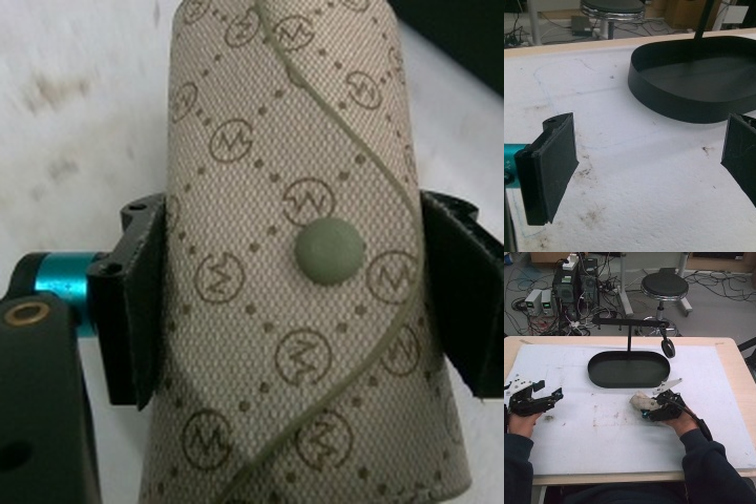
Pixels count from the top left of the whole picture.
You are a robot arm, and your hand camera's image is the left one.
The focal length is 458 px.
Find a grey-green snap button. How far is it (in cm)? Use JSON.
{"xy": [328, 253], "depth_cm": 7.9}
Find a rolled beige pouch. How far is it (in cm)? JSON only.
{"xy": [301, 261], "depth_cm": 8.1}
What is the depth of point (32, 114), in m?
0.147
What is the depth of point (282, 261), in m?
0.082
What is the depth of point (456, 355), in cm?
8.5
